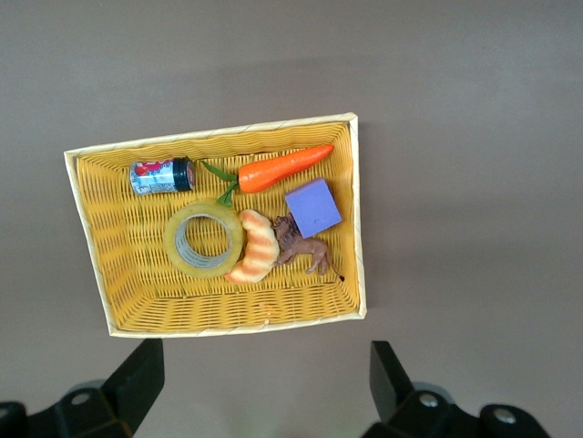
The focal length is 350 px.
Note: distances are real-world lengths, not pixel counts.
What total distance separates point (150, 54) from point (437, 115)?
42.4 cm

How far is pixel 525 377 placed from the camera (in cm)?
60.5

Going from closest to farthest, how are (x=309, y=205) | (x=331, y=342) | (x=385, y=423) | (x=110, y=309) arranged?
(x=385, y=423), (x=309, y=205), (x=110, y=309), (x=331, y=342)

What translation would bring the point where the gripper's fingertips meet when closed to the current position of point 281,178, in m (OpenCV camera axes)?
(-0.006, -0.119, 0.338)

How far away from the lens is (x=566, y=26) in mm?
490

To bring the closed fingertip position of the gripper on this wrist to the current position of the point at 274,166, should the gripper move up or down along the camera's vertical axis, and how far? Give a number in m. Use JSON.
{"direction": "up", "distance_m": 0.135}

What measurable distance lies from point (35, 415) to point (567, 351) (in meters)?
0.749

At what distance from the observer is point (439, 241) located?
0.556m

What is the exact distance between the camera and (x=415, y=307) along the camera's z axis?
1.902 ft

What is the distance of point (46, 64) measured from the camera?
19.74 inches

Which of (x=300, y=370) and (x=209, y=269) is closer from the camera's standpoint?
(x=209, y=269)

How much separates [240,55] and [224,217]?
231 mm

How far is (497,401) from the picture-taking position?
61.6cm

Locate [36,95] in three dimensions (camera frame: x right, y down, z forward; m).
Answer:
(-0.376, -0.183, 0.510)

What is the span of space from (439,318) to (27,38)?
752 mm

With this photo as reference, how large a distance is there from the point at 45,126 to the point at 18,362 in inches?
16.10

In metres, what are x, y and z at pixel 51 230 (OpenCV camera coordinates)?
(-0.384, 0.016, 0.554)

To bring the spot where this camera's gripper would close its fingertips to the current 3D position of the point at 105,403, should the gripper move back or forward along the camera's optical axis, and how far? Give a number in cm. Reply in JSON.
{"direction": "back", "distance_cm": 5.7}

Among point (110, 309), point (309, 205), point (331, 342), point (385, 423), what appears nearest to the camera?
point (385, 423)

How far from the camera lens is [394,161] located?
0.530m

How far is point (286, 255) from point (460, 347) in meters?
0.343

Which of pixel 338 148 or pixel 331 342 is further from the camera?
pixel 331 342

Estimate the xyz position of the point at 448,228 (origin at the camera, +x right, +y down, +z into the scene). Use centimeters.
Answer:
(24.3, 1.3, 55.1)

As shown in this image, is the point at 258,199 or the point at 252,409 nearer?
the point at 258,199

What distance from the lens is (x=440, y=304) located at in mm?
578

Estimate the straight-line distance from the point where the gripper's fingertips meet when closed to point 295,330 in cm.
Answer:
44.5

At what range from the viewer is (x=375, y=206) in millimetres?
545
